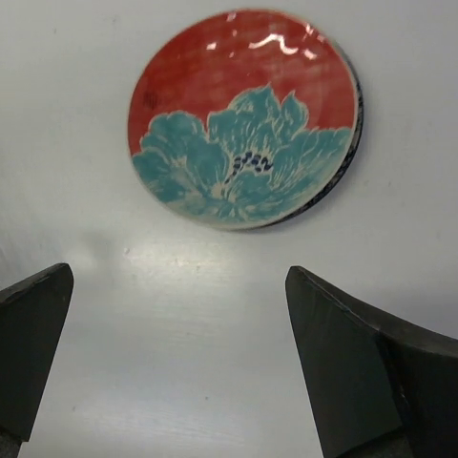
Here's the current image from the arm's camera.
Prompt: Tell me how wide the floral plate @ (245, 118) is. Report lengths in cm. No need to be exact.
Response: About 22 centimetres across.

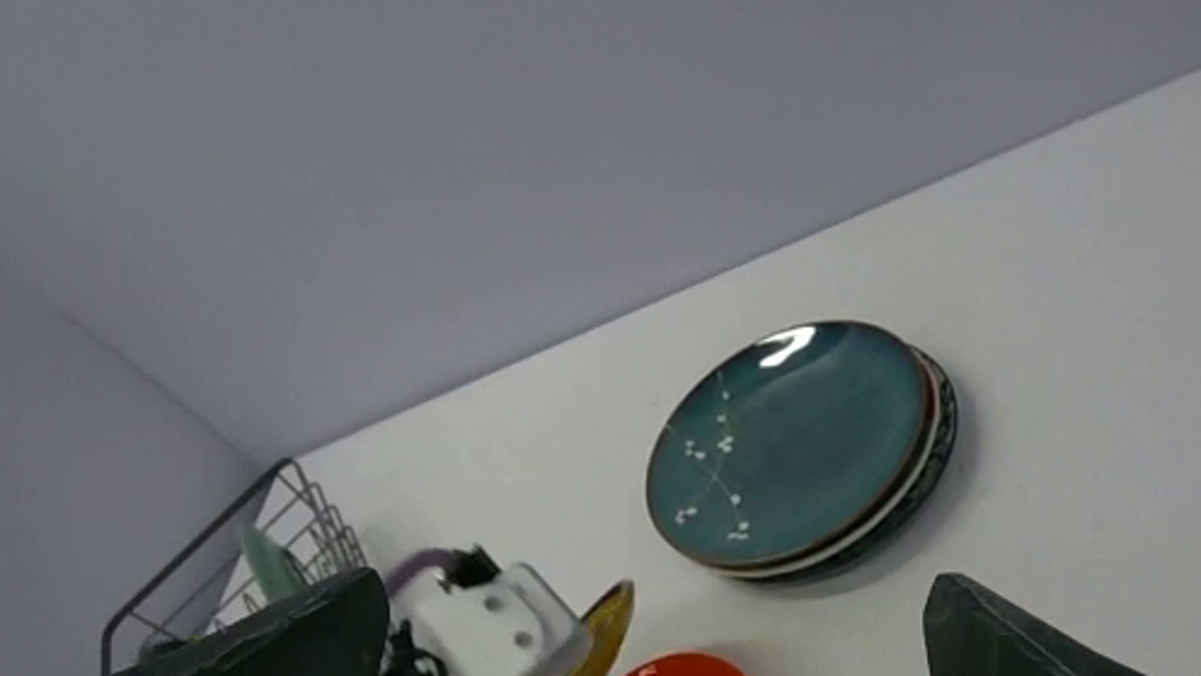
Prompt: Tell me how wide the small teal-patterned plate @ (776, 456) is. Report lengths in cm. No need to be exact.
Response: About 21 centimetres across.

